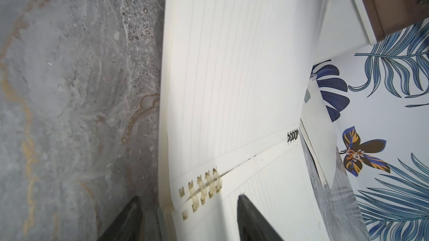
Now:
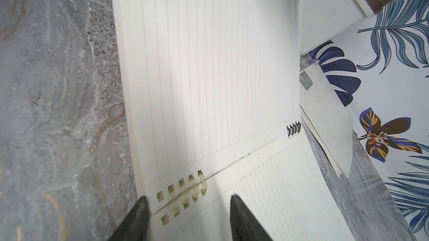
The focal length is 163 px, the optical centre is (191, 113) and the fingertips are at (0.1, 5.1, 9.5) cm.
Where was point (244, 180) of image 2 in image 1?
[249, 180]
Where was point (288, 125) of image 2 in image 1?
[288, 132]
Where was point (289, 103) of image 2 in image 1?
[293, 111]
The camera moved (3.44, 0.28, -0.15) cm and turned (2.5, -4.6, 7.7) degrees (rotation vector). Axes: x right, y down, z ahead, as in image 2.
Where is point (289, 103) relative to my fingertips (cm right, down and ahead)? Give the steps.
Match in image 1: (293, 111)
Lens distortion: small
Without the rotation = (293, 111) rotated by (-2.5, 4.6, -7.7) degrees = (311, 103)
Disparity in x = 311 - 289 = 22 px
Pixels from centre = 311 - 191 = 120 px
Depth = (focal length * move right - pixels from centre * move ahead) / disparity = (163 * 3.44 - 120 * (-0.15)) / 22 = (560.72 - (-18)) / 22 = 578.72 / 22 = 26.3 cm
Right of the camera = (x - centre x) * depth / focal length = (289 - 191) * 26.3 / 163 = 15.8 cm
Down from the camera = (y - centre y) * depth / focal length = (103 - 113) * 26.3 / 163 = -1.6 cm
From the fingertips = (right, down, depth) - fingertips = (15.8, -1.6, 26.3) - (0.1, 5.1, 9.5) = (15.7, -6.7, 16.8) cm
Between the fingers? no
